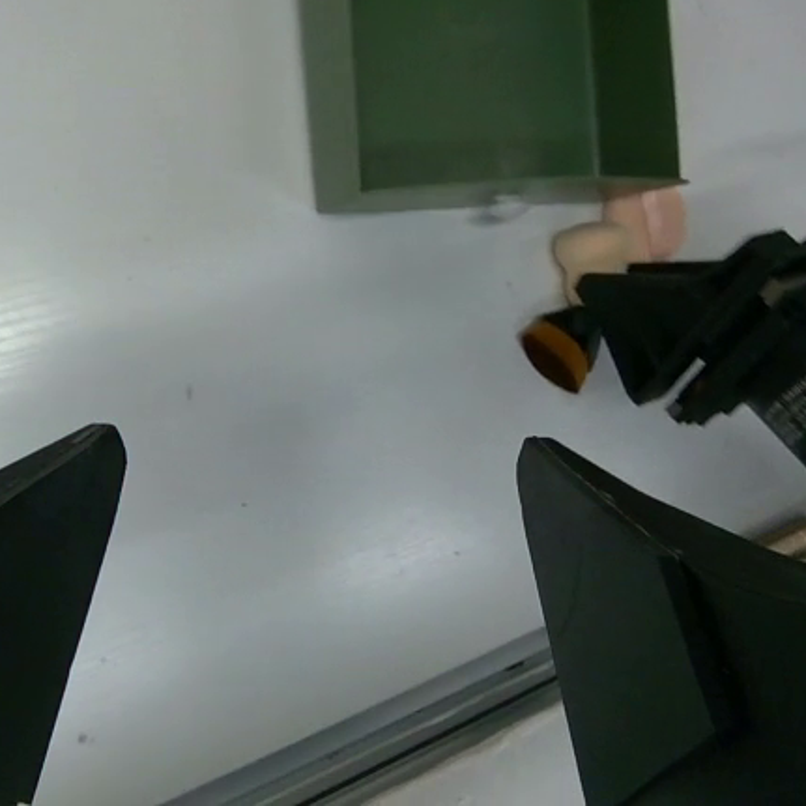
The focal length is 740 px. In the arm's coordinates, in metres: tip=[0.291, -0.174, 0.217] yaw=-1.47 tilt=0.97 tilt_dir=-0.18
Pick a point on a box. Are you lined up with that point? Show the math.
Box: pixel (489, 62)
Going straight down, the gripper lands at: (164, 412)
Offset right in the picture ≈ 0.169 m
Offset up in the picture ≈ 0.192 m
Picture right, in the arm's axes = (cos(yaw), sin(yaw)) = (cos(-1.47), sin(-1.47)) = (0.101, -0.995)
Picture up, in the arm's axes = (-sin(yaw), cos(yaw)) = (0.995, 0.101)
Move = offset right · picture right + offset up · picture up = 0.169 · (0.101, -0.995) + 0.192 · (0.995, 0.101) = (0.208, -0.149) m
Goal = tip + move = (0.291, -0.174) + (0.208, -0.149) = (0.499, -0.323) m
Length of the move = √(0.208² + (-0.149)²) = 0.256 m
Lined up (within 0.02 m)? 0.256 ≥ 0.02, so no
